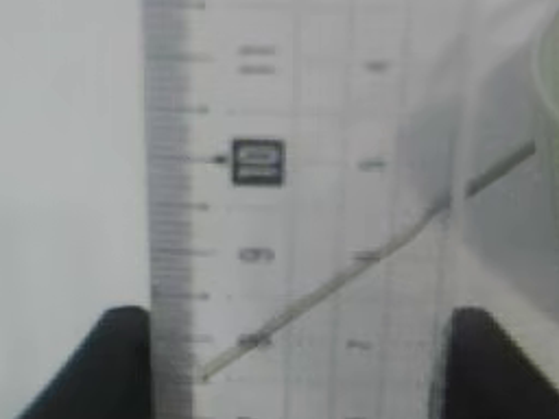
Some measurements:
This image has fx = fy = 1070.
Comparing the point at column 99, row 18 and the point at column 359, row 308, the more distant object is the point at column 99, row 18.
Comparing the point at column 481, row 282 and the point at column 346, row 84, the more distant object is the point at column 481, row 282.
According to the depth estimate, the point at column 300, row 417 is 12 cm from the camera.
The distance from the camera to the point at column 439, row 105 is 10 cm.
